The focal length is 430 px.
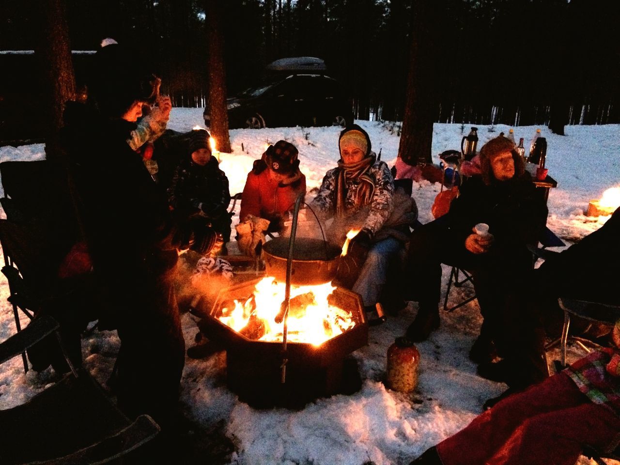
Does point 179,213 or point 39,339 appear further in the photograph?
point 179,213

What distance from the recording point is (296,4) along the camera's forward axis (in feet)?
88.2

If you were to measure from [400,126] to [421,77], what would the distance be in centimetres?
542

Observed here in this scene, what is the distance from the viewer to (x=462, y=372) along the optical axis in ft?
10.6

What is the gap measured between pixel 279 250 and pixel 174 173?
251 centimetres

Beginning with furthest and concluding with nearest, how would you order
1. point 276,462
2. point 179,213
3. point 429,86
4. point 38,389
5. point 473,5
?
point 473,5 → point 429,86 → point 179,213 → point 38,389 → point 276,462

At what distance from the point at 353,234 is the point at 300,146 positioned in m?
7.58

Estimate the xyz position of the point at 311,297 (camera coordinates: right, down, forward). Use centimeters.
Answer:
(1, 48, 319)

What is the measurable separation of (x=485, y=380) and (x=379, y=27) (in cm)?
2287

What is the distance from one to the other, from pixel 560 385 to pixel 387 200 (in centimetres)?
216

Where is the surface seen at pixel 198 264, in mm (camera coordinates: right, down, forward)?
(-1042, 302, 4027)

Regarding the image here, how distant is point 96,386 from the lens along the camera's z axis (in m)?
2.12

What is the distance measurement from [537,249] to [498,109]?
1740cm

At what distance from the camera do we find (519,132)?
1243cm

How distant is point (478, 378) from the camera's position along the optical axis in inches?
125

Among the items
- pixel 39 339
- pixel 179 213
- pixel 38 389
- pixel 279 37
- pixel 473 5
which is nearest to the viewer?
pixel 39 339

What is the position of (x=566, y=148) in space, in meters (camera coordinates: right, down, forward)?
(7.18, -2.35, 12.01)

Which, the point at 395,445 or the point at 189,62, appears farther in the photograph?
the point at 189,62

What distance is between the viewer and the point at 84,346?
11.2ft

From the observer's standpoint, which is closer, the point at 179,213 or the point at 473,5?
the point at 179,213

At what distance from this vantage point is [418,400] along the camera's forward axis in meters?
2.91

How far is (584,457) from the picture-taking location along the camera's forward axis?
2455 mm

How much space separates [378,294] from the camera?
372 cm
